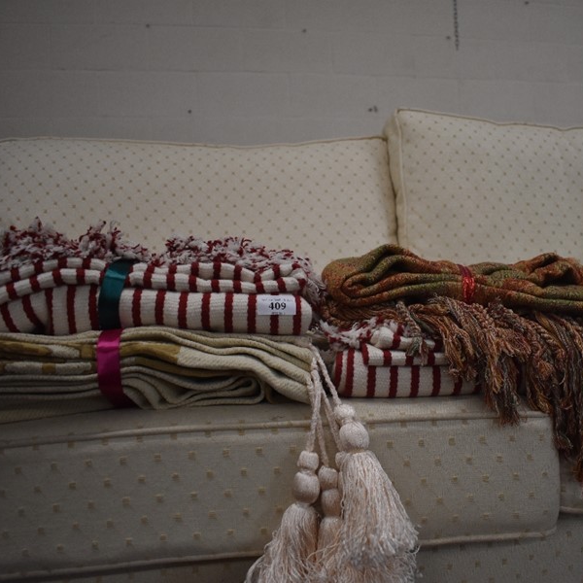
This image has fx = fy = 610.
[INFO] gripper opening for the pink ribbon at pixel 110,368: 2.3 centimetres
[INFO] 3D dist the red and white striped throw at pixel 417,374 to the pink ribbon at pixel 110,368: 33.6 centimetres
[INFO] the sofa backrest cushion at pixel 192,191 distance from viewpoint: 108.3 centimetres
